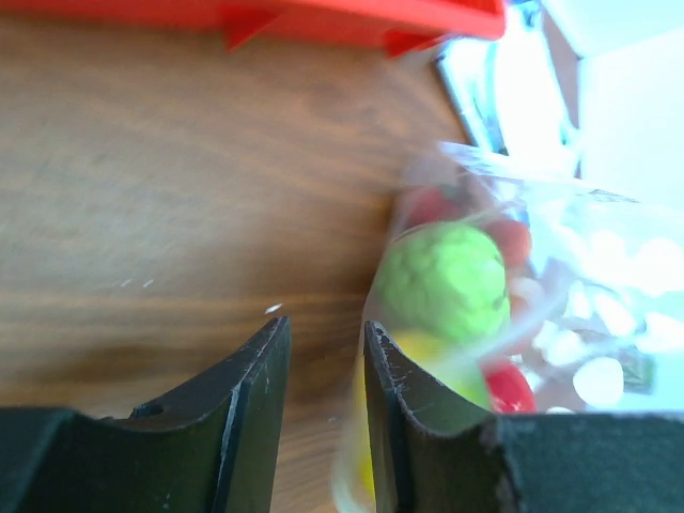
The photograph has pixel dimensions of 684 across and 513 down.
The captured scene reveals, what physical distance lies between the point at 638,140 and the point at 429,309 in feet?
2.397

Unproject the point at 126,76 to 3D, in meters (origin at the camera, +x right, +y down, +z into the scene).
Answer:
(-0.104, -0.086, 0.194)

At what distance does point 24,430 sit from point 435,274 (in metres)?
0.207

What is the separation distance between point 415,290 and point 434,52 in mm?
270

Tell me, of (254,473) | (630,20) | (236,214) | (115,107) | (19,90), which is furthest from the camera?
(630,20)

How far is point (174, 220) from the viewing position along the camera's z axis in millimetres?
207

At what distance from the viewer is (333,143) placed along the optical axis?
290 millimetres

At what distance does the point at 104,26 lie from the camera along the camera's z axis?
0.188 m

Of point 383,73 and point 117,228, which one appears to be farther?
point 383,73

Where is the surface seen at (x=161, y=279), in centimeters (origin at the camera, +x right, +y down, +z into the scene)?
(-9.1, 0.9, 20.1)

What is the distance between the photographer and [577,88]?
2.442ft

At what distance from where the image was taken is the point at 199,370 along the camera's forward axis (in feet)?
0.697

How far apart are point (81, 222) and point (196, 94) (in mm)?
89

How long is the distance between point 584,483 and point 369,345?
85 millimetres

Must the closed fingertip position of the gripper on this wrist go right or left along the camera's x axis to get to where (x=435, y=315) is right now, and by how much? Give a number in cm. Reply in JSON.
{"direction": "right", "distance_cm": 5.5}

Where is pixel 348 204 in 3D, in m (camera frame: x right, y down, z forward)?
(0.000, -0.039, 0.297)

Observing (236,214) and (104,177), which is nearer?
(104,177)

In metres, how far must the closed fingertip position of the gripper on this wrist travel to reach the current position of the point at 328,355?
0.134

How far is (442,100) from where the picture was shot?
0.397 m

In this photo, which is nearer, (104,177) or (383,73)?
(104,177)

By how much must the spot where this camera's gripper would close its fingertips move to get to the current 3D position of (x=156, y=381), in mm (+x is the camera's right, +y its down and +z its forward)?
(-84, 33, 49)

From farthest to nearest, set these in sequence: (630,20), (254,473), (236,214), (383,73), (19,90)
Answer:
(630,20), (383,73), (236,214), (19,90), (254,473)

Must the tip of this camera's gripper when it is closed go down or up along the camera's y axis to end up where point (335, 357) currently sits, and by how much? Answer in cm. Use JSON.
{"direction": "down", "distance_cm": 4.1}

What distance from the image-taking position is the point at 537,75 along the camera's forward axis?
557mm

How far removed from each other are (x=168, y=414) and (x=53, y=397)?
13.9 cm

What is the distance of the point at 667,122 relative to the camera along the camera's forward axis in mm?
704

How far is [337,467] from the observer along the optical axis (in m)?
0.274
